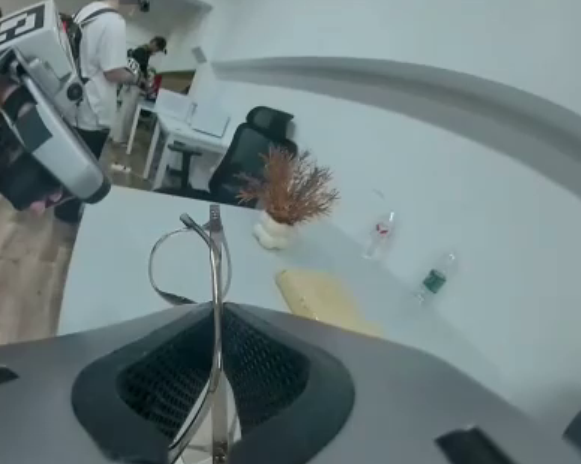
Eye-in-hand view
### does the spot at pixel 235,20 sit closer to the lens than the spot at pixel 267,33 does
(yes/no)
No

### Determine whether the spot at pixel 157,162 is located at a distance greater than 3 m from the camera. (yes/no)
No

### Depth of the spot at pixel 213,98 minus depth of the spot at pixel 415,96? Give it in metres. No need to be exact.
1.3 m

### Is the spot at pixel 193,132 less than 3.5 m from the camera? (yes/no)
Yes

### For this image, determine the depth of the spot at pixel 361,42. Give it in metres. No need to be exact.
0.8 m

